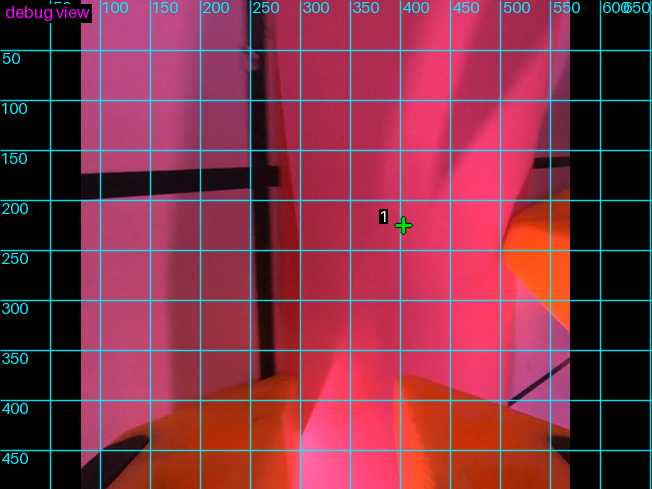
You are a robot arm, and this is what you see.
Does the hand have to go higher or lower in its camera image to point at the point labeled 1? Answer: up
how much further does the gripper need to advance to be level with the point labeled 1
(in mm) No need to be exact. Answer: 28
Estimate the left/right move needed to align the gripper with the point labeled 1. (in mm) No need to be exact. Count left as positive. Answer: -15
